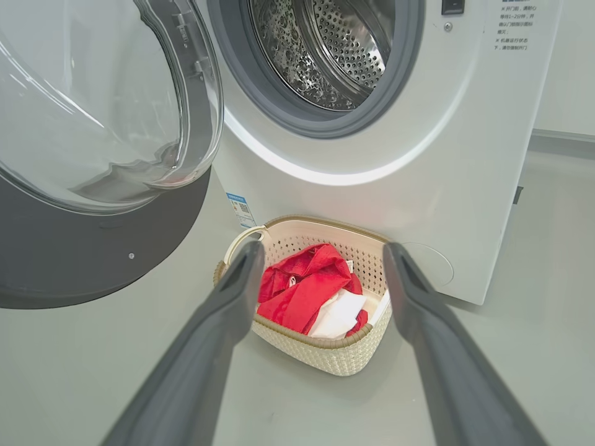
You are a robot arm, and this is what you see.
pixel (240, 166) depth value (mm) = 645
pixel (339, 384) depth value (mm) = 477
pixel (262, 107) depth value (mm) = 542
